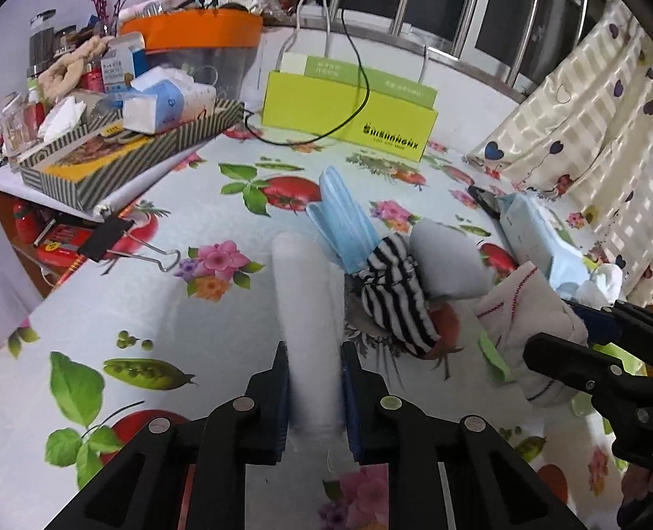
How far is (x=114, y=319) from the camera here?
13.2 centimetres

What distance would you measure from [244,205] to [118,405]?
0.189 metres

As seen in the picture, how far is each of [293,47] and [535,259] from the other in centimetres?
60.7

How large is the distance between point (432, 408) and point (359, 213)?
0.141 meters

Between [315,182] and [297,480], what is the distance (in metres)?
0.269

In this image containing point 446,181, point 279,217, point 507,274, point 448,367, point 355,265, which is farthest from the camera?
point 446,181

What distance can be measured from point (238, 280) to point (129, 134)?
33.9 cm

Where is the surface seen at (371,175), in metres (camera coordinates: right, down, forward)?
(0.057, -0.114, 0.337)

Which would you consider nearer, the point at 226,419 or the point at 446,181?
the point at 226,419

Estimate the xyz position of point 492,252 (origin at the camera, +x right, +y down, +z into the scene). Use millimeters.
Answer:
(193, -17, 281)

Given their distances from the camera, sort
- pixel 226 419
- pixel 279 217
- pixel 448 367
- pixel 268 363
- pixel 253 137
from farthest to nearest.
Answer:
pixel 253 137, pixel 279 217, pixel 448 367, pixel 268 363, pixel 226 419

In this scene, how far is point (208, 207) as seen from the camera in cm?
22.5

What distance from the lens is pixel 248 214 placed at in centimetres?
22.9

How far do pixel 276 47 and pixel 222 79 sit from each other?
0.148 metres

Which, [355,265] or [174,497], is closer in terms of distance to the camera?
[174,497]

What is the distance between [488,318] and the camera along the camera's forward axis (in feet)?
0.398

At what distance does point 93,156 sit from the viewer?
26.4 cm

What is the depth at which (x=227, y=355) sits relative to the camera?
5.47 inches

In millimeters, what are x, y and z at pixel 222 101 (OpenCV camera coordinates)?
(-179, -293, 406)

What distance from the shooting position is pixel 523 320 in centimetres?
10.6

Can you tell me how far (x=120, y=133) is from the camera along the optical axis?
1.015 feet

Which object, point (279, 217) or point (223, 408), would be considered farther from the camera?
point (279, 217)

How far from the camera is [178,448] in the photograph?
0.189ft
